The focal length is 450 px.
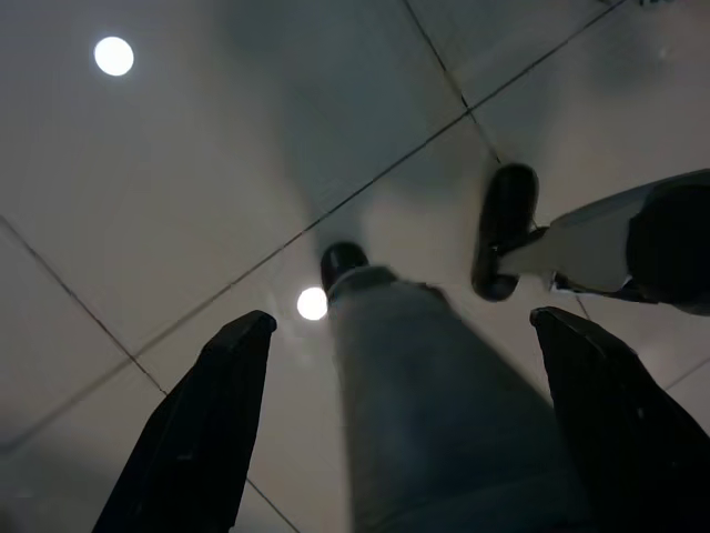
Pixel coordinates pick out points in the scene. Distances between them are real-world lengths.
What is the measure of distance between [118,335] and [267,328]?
56.8 centimetres

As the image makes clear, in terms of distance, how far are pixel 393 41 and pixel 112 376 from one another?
580 mm

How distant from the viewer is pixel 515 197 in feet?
1.91

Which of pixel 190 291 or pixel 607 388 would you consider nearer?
pixel 607 388

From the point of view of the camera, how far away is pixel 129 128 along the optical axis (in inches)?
21.85

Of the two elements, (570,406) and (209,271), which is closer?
(570,406)

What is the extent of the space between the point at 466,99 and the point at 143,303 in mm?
500

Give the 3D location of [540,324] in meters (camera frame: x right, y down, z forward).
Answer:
(0.045, 0.014, 0.112)

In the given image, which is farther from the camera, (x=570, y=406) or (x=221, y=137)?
(x=221, y=137)

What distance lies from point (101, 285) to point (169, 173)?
6.69 inches

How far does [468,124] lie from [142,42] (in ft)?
1.38

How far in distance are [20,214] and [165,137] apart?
20.2cm

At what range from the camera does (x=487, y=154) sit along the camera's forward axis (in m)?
0.61

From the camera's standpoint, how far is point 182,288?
0.59 meters

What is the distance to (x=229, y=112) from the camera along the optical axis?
22.41 inches

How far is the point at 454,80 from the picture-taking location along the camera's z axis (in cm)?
58.0

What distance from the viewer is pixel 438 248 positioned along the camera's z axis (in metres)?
0.63

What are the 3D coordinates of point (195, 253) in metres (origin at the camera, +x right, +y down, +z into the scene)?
(-0.213, -0.017, 0.588)

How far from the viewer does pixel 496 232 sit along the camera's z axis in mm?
592

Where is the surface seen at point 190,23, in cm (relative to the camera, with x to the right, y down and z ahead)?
(-20.6, -29.7, 54.7)

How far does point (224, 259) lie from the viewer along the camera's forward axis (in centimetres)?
59.5
